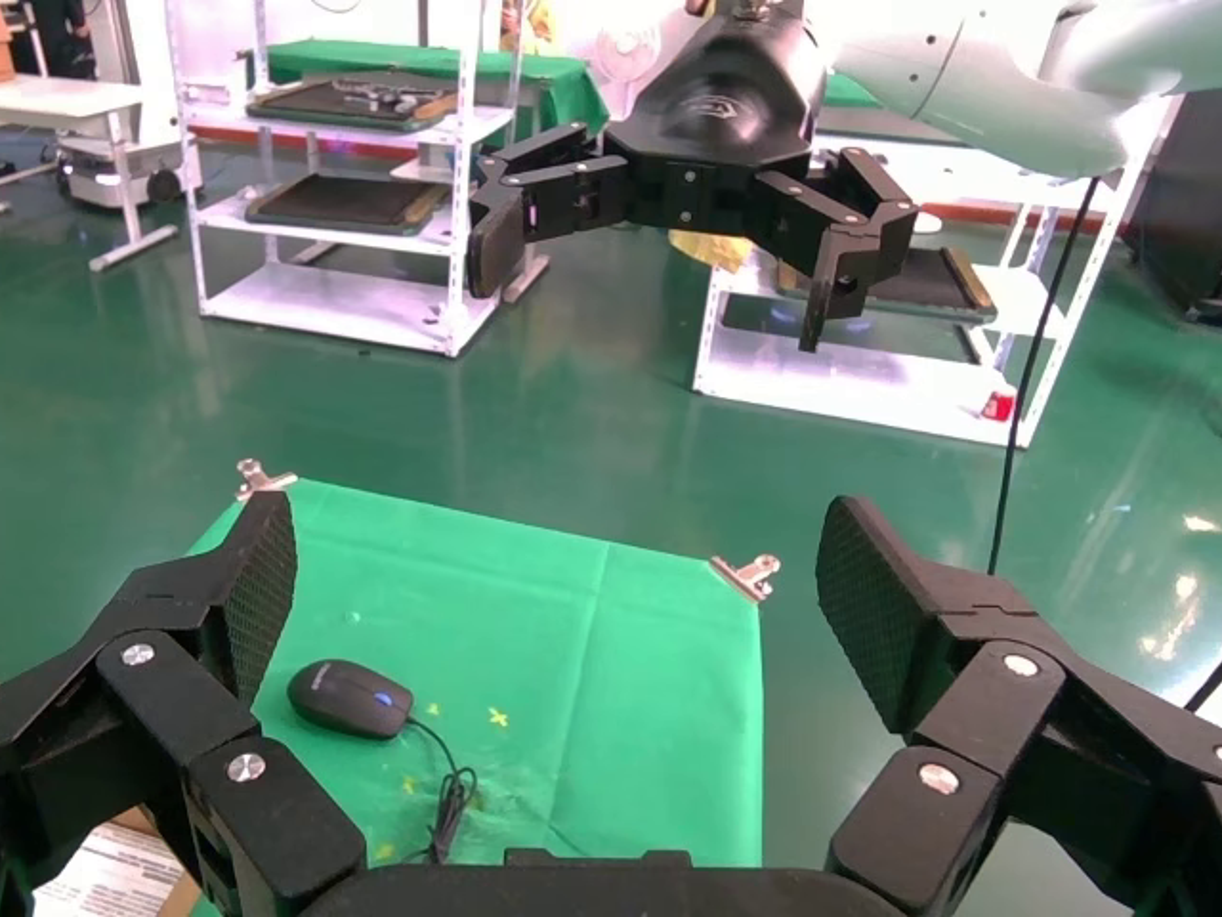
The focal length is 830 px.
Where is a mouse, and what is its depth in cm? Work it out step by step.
Location: (344, 696)
Endpoints: (292, 679), (406, 717)
Apparent span = sqrt((406 - 292)^2 + (717 - 679)^2) = 120 px
Physical span: about 9.9 cm
Distance from the camera = focal length * physical span / apparent span = 830 * 9.9 / 120 = 68.5 cm
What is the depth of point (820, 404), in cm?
238.9
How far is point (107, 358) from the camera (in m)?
2.45
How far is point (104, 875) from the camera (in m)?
0.57
